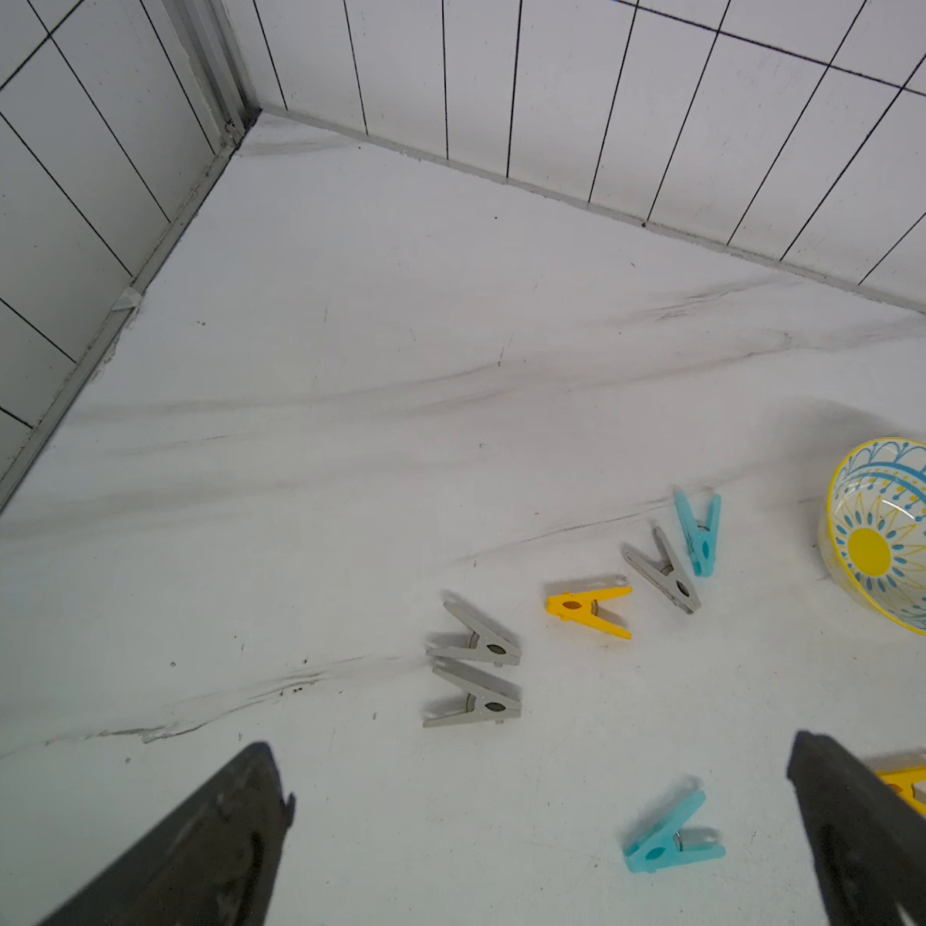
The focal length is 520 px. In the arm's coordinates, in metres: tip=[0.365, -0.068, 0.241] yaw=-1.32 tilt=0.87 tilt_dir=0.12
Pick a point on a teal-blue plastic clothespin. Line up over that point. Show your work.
Teal-blue plastic clothespin: at (697, 532)
Where the gripper would land: (465, 715)
Offset right in the image ≈ 0.154 m
Offset up in the image ≈ 0.105 m
Image right, in the arm's axes = (cos(yaw), sin(yaw)) = (cos(-1.32), sin(-1.32)) = (0.248, -0.969)
Image up, in the arm's axes = (-sin(yaw), cos(yaw)) = (0.969, 0.248)
Move = offset right × image right + offset up × image up = 0.154 × (0.248, -0.969) + 0.105 × (0.969, 0.248) = (0.140, -0.123) m
Target = tip + move = (0.365, -0.068) + (0.140, -0.123) = (0.505, -0.191) m
Length of the move = √(0.140² + (-0.123)²) = 0.186 m
Lined up before the move (within 0.02 m)? 0.186 ≥ 0.02, so no
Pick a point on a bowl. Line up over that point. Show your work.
Bowl: at (913, 535)
Where the gripper would land: (465, 715)
Offset right in the image ≈ 0.309 m
Offset up in the image ≈ 0.106 m
Image right, in the arm's axes = (cos(yaw), sin(yaw)) = (cos(-1.32), sin(-1.32)) = (0.248, -0.969)
Image up, in the arm's axes = (-sin(yaw), cos(yaw)) = (0.969, 0.248)
Move = offset right × image right + offset up × image up = 0.309 × (0.248, -0.969) + 0.106 × (0.969, 0.248) = (0.179, -0.273) m
Target = tip + move = (0.365, -0.068) + (0.179, -0.273) = (0.544, -0.341) m
Length of the move = √(0.179² + (-0.273)²) = 0.326 m
Lined up before the move (within 0.02 m)? 0.326 ≥ 0.02, so no
